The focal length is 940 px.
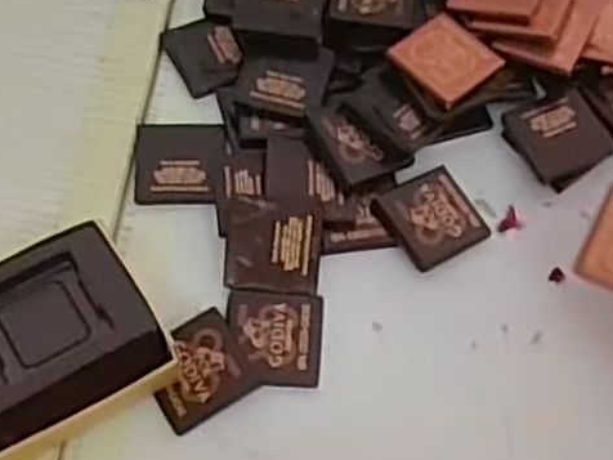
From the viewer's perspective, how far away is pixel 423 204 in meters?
0.355

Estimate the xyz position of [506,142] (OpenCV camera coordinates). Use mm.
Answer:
(80, -35, 377)

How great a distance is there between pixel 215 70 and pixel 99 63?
0.047 meters

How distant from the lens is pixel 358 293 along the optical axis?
34.4 cm

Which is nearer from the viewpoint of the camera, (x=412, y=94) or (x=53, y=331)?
(x=53, y=331)

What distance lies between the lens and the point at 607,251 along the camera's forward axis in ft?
1.058

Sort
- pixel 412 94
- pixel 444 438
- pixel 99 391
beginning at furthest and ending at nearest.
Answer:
pixel 412 94 > pixel 444 438 > pixel 99 391

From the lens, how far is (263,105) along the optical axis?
14.46 inches

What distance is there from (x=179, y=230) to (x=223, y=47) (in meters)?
0.085

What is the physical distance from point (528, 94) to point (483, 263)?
7.5 cm

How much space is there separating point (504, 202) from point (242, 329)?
114 mm

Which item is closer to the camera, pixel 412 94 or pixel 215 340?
pixel 215 340

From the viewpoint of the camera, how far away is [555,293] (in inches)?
13.68

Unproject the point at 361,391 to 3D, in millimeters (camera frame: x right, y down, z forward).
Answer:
(19, 57, 327)

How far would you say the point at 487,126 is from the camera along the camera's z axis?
0.379 m

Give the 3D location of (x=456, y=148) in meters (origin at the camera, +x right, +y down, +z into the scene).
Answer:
(0.059, -0.032, 0.373)

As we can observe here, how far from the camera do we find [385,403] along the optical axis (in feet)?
1.069

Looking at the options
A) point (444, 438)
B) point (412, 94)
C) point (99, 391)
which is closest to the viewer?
point (99, 391)

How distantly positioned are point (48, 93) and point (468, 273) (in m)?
0.180

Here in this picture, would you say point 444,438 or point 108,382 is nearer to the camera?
point 108,382

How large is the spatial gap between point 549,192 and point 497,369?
0.255 ft

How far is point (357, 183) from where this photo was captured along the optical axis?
35.5 cm

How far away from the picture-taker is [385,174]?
14.20 inches
